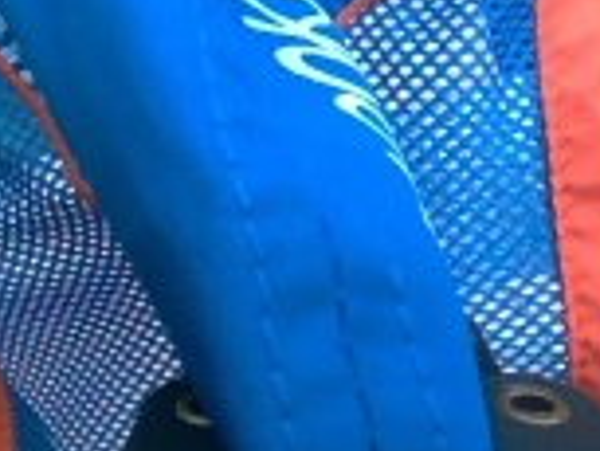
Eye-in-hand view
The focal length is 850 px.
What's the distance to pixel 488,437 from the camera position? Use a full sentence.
The estimated depth of pixel 488,437 from the camera is 73 millimeters.
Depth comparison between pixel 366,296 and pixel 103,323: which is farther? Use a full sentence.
In terms of distance to the camera, between pixel 366,296 and pixel 103,323 the larger belongs to pixel 103,323.
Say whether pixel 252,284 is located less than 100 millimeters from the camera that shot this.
yep
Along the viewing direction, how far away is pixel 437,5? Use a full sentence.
Pixel 437,5 lies at roughly 107 millimeters from the camera.
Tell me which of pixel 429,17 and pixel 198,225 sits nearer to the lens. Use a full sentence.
The nearer to the camera, of pixel 429,17 and pixel 198,225, is pixel 198,225.
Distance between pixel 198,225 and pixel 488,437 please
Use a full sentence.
The estimated distance from pixel 488,437 to pixel 198,225 is 30 millimeters.
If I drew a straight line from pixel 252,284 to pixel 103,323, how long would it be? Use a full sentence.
The distance separating pixel 252,284 and pixel 103,323 is roughly 41 millimeters.
